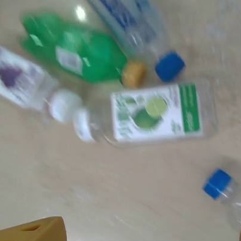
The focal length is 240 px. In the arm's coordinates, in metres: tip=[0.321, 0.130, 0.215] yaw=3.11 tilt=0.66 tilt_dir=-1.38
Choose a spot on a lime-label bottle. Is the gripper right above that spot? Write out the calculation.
Lime-label bottle: at (153, 114)
Where the gripper would land: (181, 198)
Error right in the image ~ -0.026 m
Error up in the image ~ 0.091 m
Image right, in the arm's axes = (cos(yaw), sin(yaw)) = (cos(3.11), sin(3.11)) = (-1.000, 0.032)
Image up, in the arm's axes = (-sin(yaw), cos(yaw)) = (-0.032, -1.000)
Move = error right * image right + error up * image up = -0.026 * (-1.000, 0.032) + 0.091 * (-0.032, -1.000) = (0.023, -0.092) m
Goal = tip + move = (0.321, 0.130) + (0.023, -0.092) = (0.344, 0.038) m
Distance to move = sqrt(0.023**2 + (-0.092)**2) = 0.095 m
Lined up (within 0.02 m)? 0.095 >= 0.02, so no
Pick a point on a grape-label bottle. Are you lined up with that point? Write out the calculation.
Grape-label bottle: at (11, 75)
Where the gripper would land: (181, 198)
Error right in the image ~ -0.202 m
Error up in the image ~ 0.149 m
Image right, in the arm's axes = (cos(yaw), sin(yaw)) = (cos(3.11), sin(3.11)) = (-1.000, 0.032)
Image up, in the arm's axes = (-sin(yaw), cos(yaw)) = (-0.032, -1.000)
Move = error right * image right + error up * image up = -0.202 * (-1.000, 0.032) + 0.149 * (-0.032, -1.000) = (0.197, -0.155) m
Goal = tip + move = (0.321, 0.130) + (0.197, -0.155) = (0.518, -0.025) m
Distance to move = sqrt(0.197**2 + (-0.155)**2) = 0.251 m
Lined up (within 0.02 m)? 0.251 >= 0.02, so no
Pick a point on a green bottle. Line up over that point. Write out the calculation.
Green bottle: at (80, 54)
Where the gripper would land: (181, 198)
Error right in the image ~ -0.101 m
Error up in the image ~ 0.157 m
Image right, in the arm's axes = (cos(yaw), sin(yaw)) = (cos(3.11), sin(3.11)) = (-1.000, 0.032)
Image up, in the arm's axes = (-sin(yaw), cos(yaw)) = (-0.032, -1.000)
Move = error right * image right + error up * image up = -0.101 * (-1.000, 0.032) + 0.157 * (-0.032, -1.000) = (0.096, -0.160) m
Goal = tip + move = (0.321, 0.130) + (0.096, -0.160) = (0.417, -0.030) m
Distance to move = sqrt(0.096**2 + (-0.160)**2) = 0.187 m
Lined up before the move (within 0.02 m)? 0.187 >= 0.02, so no
